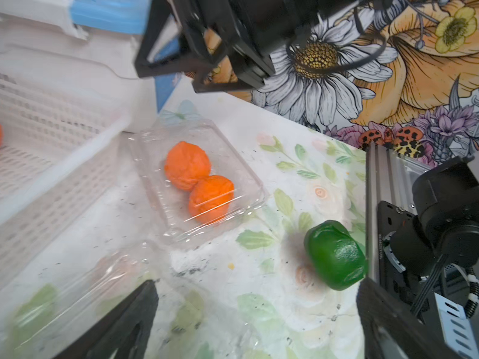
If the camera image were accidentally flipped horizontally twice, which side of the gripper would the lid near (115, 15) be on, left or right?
left
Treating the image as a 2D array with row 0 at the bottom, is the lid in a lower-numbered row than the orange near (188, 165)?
no
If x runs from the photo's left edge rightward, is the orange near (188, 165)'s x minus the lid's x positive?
yes
